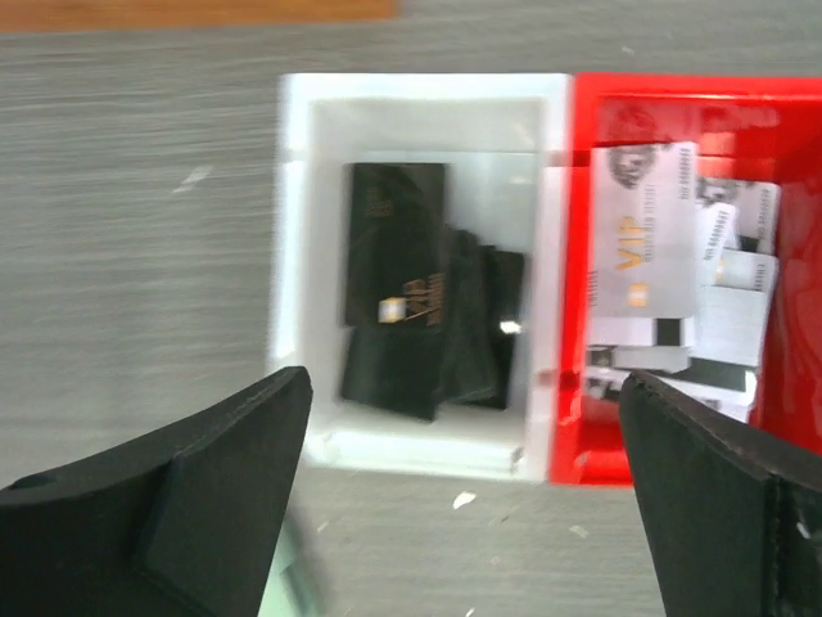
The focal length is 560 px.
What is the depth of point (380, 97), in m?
0.234
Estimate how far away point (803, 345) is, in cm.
24.6
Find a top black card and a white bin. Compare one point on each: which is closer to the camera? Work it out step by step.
Top black card: pixel (396, 269), depth ≈ 28.3 cm
White bin: pixel (483, 122), depth ≈ 25.4 cm
Compare the depths: 25.4 < 28.3
Closer: white bin
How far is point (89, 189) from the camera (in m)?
0.334
